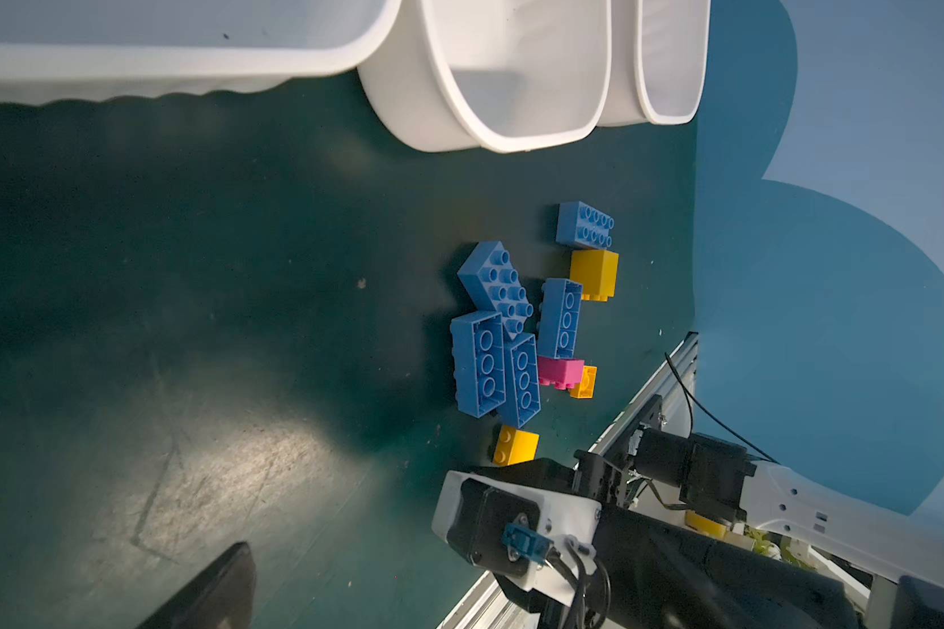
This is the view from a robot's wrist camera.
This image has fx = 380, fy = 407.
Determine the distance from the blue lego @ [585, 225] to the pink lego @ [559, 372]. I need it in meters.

0.124 meters

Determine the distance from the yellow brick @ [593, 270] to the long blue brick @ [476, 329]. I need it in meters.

0.157 meters

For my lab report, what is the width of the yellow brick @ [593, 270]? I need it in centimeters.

4.2 centimeters

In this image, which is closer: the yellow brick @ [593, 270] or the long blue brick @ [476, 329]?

The long blue brick

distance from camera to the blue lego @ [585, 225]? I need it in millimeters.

339 millimeters

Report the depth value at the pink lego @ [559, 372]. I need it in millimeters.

330 millimeters

